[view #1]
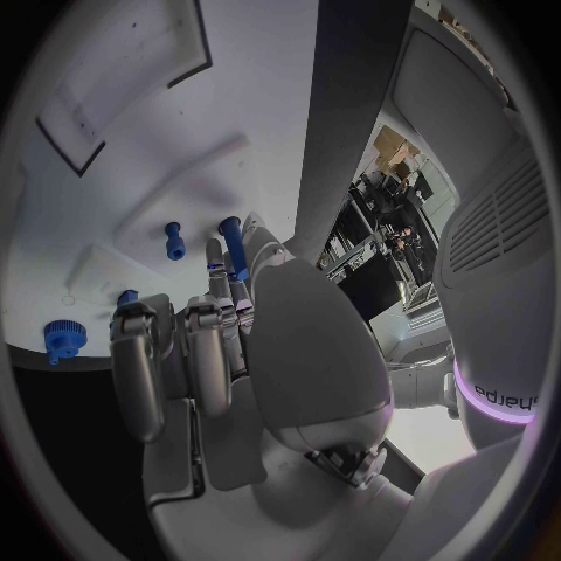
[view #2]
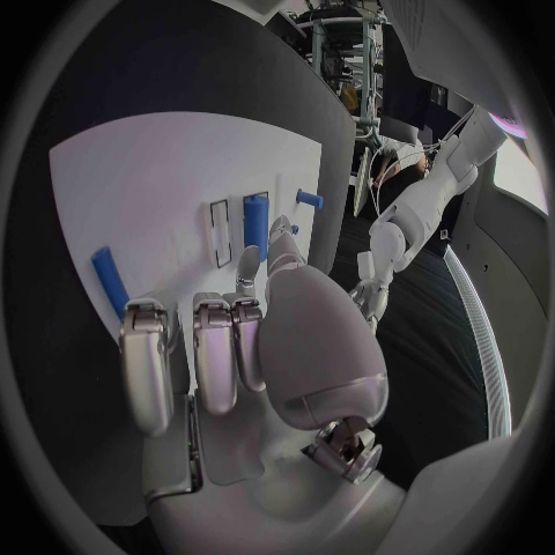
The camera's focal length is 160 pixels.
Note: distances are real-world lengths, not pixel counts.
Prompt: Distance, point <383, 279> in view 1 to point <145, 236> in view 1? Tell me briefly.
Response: About 138.9 cm, straight-line.

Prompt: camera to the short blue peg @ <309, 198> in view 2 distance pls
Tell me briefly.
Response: 23.5 cm.

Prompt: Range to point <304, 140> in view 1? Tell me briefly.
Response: 11.4 cm or so.

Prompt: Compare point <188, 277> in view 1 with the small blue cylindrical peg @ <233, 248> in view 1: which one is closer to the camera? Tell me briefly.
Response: the small blue cylindrical peg @ <233, 248> in view 1

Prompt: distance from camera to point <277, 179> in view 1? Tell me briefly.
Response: It's 13.3 cm away.

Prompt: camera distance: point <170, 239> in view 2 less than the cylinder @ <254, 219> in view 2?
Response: yes

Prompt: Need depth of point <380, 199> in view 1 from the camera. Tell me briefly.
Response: It's roughly 202.2 cm from the lens.

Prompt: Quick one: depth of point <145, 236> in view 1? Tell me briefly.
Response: Point <145, 236> in view 1 sits about 9.1 cm away.

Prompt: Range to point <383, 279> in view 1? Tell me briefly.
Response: Approximately 109.3 cm.

